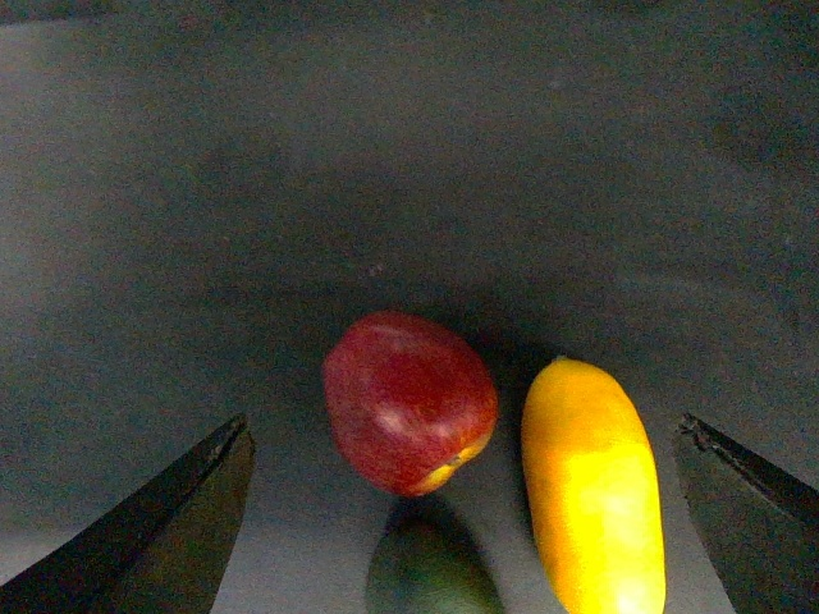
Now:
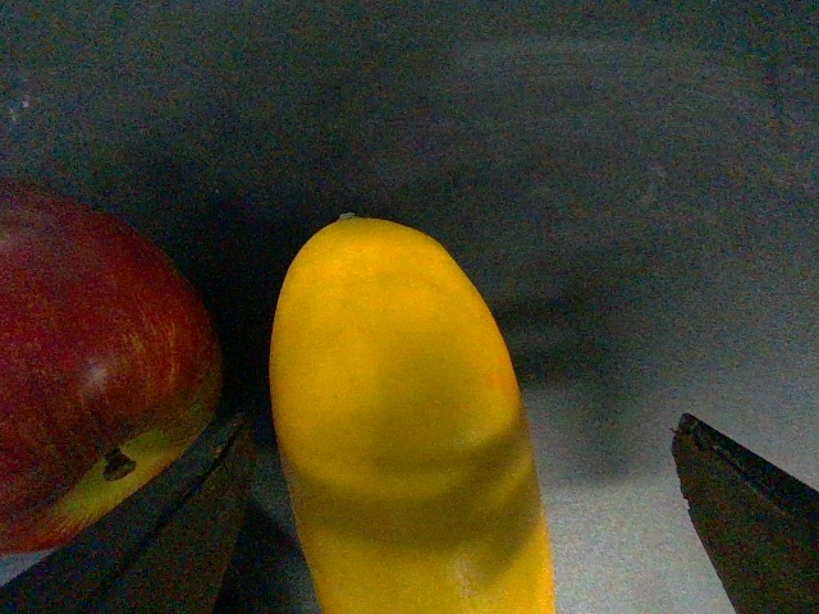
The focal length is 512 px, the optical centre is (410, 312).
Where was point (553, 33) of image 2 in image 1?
[673, 283]
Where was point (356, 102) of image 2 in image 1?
[565, 304]
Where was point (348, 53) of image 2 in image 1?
[563, 279]
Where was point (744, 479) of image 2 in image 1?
on the gripper
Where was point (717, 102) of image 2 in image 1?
[763, 330]
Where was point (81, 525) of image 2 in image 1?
[439, 489]
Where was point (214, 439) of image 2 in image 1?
on the gripper
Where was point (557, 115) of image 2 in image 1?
[673, 325]
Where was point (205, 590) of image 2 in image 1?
on the gripper
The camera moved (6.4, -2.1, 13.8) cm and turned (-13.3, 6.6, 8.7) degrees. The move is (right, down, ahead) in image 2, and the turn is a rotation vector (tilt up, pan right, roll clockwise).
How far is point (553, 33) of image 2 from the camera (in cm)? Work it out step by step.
Match in image 1: (673, 283)
Lens distortion: small
Without the rotation = (673, 283) rotated by (13.3, -6.6, -8.7) degrees = (597, 129)
Shift in y = 129 - 33 = 96 px
Pixels from centre = 129 - 312 = -183 px
Depth = (focal length * move down - pixels from centre * move ahead) / shift = (512 * (-2.1) - (-183) * 13.8) / 96 = (-1075.2 - (-2525.4)) / 96 = 1450.2 / 96 = 15.1 cm
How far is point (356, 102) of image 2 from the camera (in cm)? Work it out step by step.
Match in image 1: (565, 304)
Lens distortion: small
Without the rotation = (565, 304) rotated by (13.3, -6.6, -8.7) degrees = (495, 165)
Shift in x = 495 - 356 = 139 px
Pixels from centre = 495 - 410 = 85 px
Depth = (focal length * move right - pixels from centre * move ahead) / shift = (512 * 6.4 - 85 * 13.8) / 139 = (3276.8 - 1173) / 139 = 2103.8 / 139 = 15.1 cm
